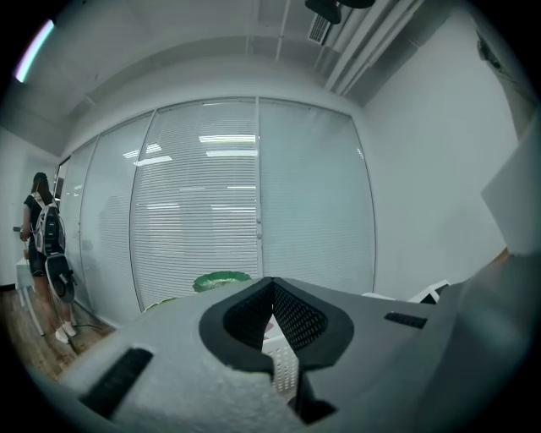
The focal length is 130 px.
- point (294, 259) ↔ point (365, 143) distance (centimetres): 140.2
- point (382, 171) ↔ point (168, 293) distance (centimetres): 221.2
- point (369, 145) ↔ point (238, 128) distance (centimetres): 136.4
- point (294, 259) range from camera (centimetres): 88.3
